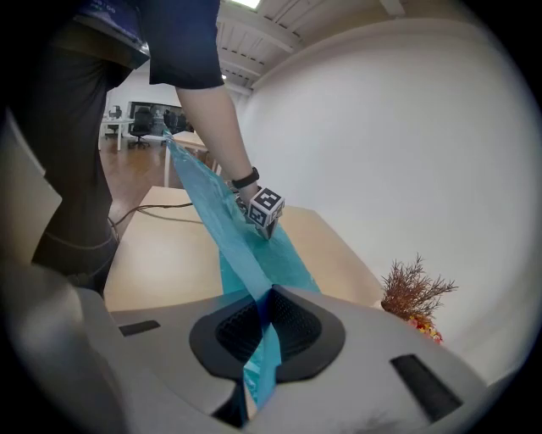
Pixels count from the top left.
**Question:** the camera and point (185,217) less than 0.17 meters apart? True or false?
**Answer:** false

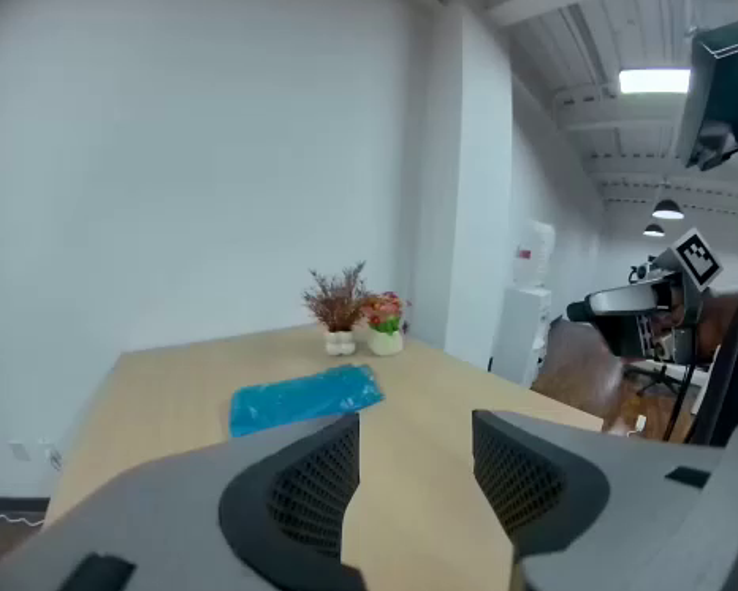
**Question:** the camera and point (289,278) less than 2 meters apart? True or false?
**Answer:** true

